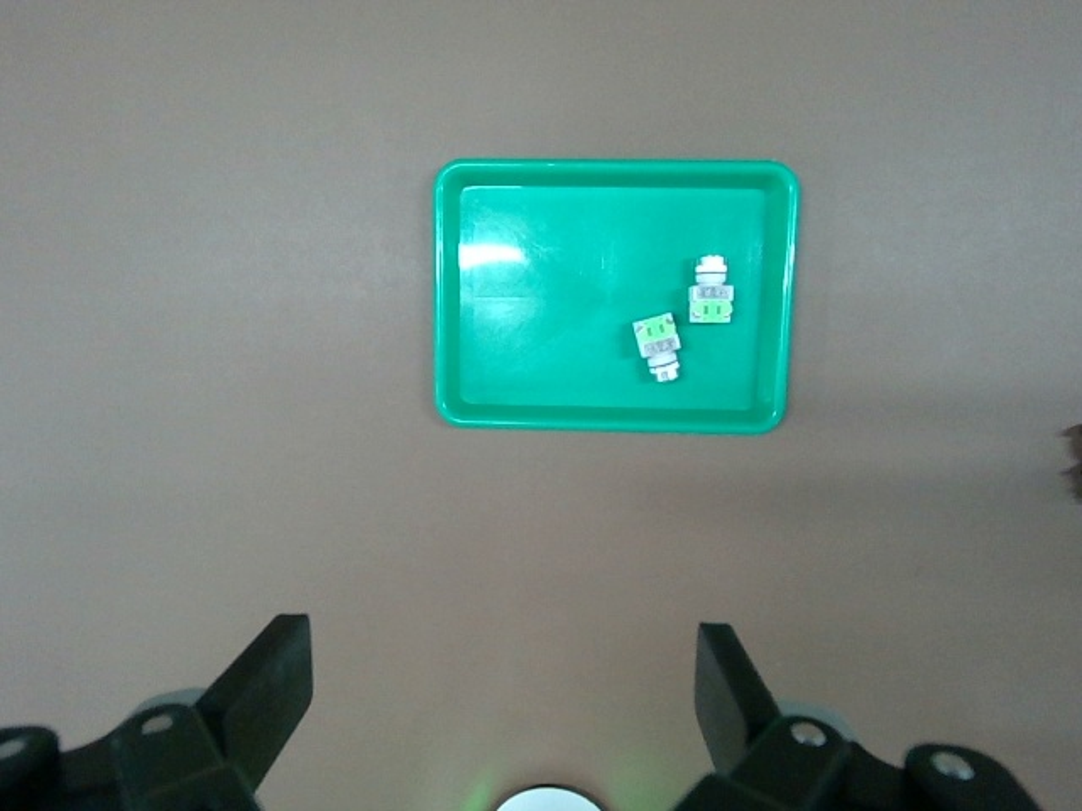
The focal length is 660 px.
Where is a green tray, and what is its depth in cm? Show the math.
Pixel: (558, 252)
Edges: (434, 295), (791, 297)
Span in pixels = sqrt((791 - 434)^2 + (297 - 295)^2) = 357 px
True span: about 33.6 cm
Distance from the camera = focal length * true span / span in pixels = 660 * 33.6 / 357 = 62.1 cm
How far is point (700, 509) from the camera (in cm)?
67.0
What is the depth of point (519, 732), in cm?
71.7
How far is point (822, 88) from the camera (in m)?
0.603
